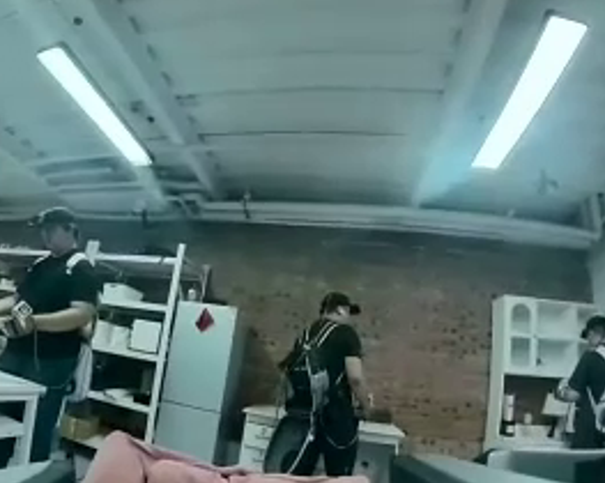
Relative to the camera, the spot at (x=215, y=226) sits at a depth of three hundred fifty-eight centimetres.
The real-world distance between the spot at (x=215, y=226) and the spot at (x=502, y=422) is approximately three hundred twenty-four centimetres.
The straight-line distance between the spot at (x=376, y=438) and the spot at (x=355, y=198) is two hundred thirty centimetres.
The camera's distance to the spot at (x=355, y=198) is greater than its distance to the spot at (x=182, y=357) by one hundred fifteen centimetres.
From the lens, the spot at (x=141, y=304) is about two hundred sixty-eight centimetres away.
